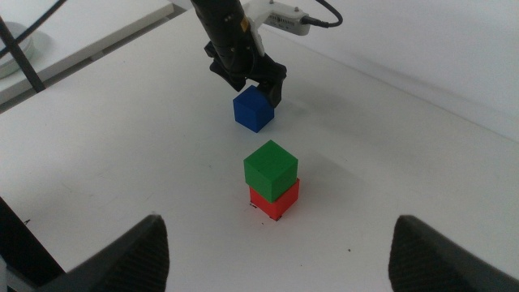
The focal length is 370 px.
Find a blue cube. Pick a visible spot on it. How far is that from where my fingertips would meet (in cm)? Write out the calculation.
Where the fingertips would meet: at (276, 246), depth ≈ 11.9 cm
Blue cube: at (253, 109), depth ≈ 57.5 cm
Ahead = object depth − fingertip depth = 57.5 − 11.9 = 45.6 cm
Right of the fingertips ≈ -0.8 cm
Down from the fingertips ≈ -9.3 cm
Straight-line distance = √(ahead² + right² + down²) = √(45.6² + (-0.8)² + (-9.3)²) = 46.5 cm
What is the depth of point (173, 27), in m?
0.837
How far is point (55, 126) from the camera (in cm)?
63.6
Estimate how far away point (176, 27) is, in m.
0.836
